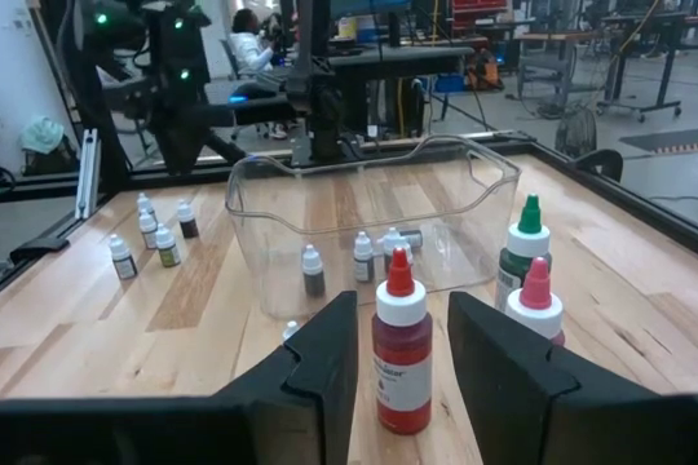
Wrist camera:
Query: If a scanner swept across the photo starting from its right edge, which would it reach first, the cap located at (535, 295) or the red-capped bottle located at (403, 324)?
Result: the cap
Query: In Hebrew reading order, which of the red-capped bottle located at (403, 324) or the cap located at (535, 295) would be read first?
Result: the cap
